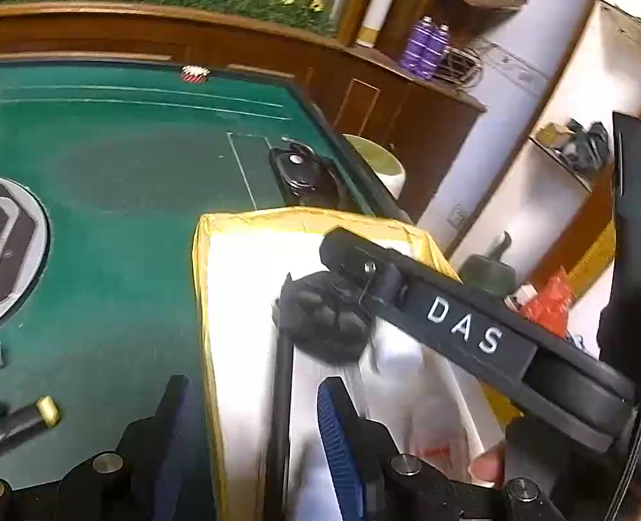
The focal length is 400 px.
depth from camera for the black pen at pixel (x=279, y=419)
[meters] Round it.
About 0.19 m
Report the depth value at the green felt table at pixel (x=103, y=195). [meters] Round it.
About 0.29 m
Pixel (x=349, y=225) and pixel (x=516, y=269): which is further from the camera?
Pixel (x=516, y=269)
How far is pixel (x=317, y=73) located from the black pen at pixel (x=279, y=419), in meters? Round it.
About 1.33 m
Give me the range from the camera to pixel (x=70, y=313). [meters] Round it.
About 0.21 m
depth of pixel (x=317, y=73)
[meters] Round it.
About 1.30 m
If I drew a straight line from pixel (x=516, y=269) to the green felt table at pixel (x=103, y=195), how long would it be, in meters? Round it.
About 1.35 m
